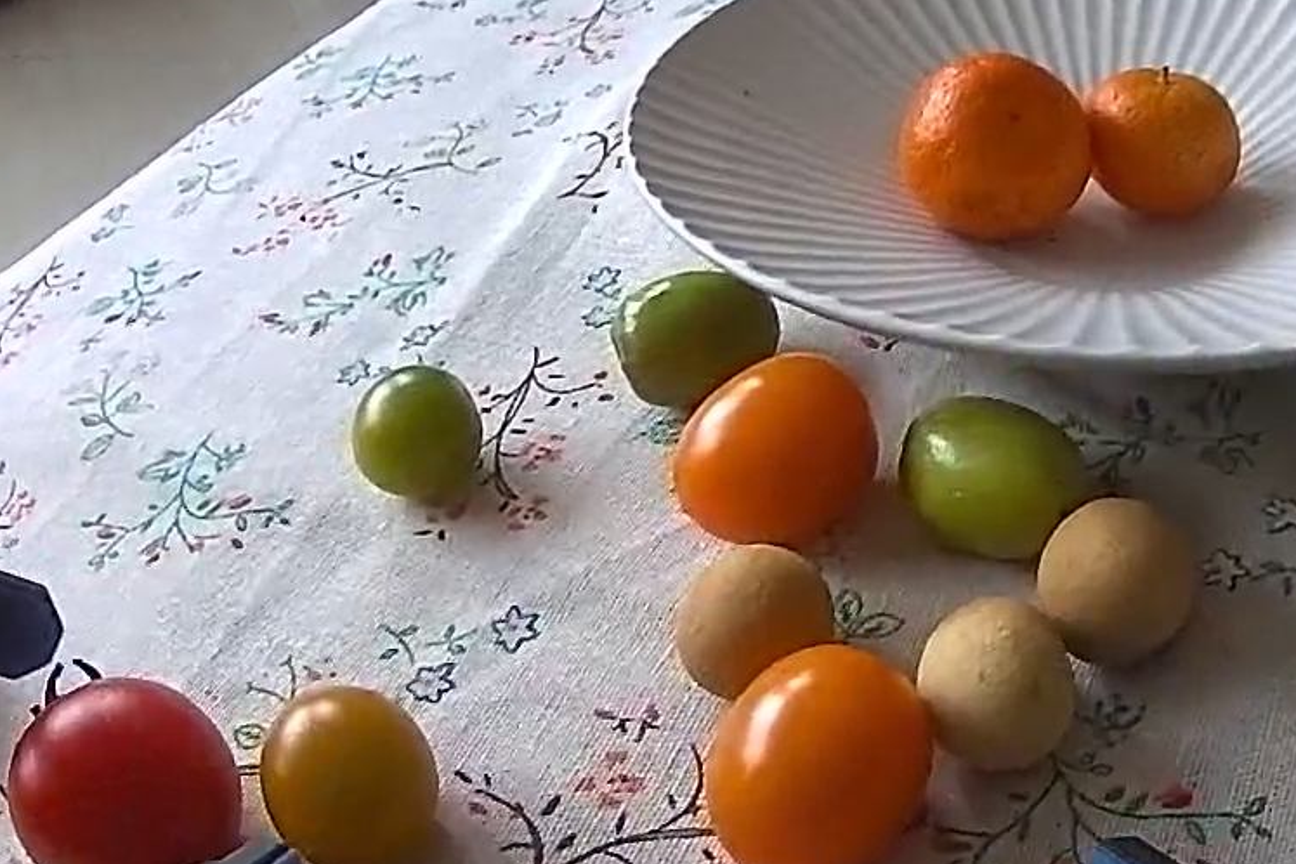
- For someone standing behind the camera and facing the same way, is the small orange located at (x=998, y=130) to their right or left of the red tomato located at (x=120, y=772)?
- Right.
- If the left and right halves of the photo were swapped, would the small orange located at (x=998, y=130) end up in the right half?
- No.
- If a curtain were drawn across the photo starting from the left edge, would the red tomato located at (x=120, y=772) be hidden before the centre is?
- Yes.
